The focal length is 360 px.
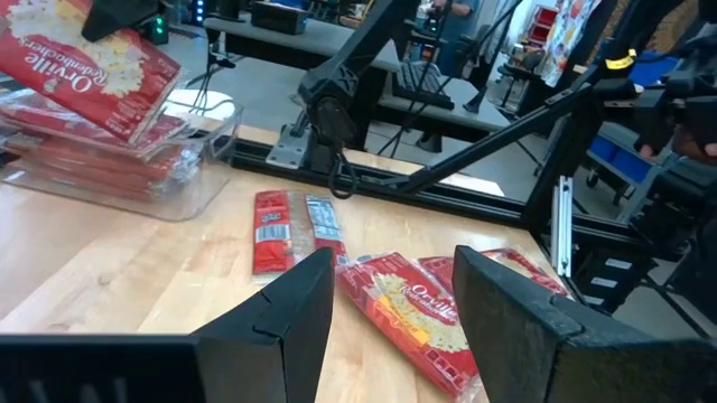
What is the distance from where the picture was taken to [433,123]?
2.887 feet

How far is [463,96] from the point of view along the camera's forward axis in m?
1.035

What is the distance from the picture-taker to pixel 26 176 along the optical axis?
407 millimetres

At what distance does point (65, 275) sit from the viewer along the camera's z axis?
0.319 metres

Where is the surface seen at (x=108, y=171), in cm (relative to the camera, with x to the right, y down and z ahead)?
(-28.4, -3.7, 40.3)

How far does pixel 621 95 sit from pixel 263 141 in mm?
532

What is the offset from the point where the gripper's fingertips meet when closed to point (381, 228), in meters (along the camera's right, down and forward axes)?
(0.017, 0.014, 0.391)

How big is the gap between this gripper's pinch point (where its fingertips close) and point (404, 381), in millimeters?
238

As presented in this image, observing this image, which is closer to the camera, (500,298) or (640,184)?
(500,298)

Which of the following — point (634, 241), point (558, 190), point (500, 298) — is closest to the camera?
point (500, 298)

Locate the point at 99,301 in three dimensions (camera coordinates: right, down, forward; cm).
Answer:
(-22.3, 8.2, 30.6)

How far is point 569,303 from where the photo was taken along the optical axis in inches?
2.69

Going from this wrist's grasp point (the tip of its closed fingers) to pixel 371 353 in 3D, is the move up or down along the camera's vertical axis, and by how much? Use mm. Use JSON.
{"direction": "down", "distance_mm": 113}

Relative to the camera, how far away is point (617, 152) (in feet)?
8.674

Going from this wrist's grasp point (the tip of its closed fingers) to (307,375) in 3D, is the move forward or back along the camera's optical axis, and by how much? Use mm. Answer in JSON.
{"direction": "back", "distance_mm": 33}

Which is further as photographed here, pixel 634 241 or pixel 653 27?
pixel 634 241

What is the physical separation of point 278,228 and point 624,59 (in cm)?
48.2

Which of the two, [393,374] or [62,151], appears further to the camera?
[62,151]

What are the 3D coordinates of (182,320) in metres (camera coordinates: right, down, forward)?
(-0.153, 0.099, 0.308)

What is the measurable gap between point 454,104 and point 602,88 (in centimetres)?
44.3

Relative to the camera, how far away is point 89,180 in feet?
1.339

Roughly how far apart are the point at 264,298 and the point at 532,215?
0.590m

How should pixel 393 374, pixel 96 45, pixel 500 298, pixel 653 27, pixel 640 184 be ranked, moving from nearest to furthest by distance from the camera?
pixel 500 298
pixel 393 374
pixel 96 45
pixel 653 27
pixel 640 184

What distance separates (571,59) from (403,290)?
3.941 meters

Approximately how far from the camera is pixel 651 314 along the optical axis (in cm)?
195.6

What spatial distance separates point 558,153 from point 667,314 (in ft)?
6.996

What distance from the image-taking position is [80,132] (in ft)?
1.222
